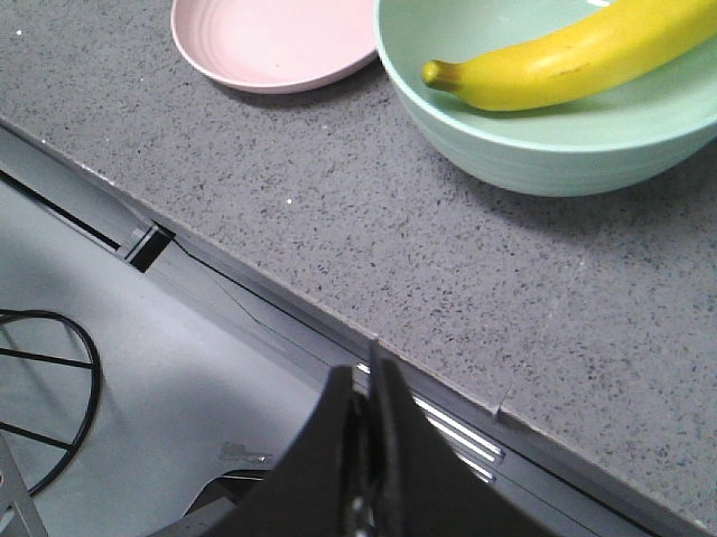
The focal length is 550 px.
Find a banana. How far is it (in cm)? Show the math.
Position in the image: (629, 38)
Endpoints: (565, 27), (587, 94)
Size in pixels = sqrt((587 - 565)**2 + (94 - 27)**2) = 71 px
Real size ~ 3.8 cm
Depth = focal length * real size / size in pixels = 550 * 3.8 / 71 = 29.4 cm
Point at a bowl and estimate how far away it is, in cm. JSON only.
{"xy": [658, 103], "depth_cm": 31.7}
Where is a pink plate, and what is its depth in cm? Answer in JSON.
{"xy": [254, 45], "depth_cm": 42.6}
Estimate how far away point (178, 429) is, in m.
1.209
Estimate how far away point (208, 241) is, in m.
0.357
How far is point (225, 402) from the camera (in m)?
1.218
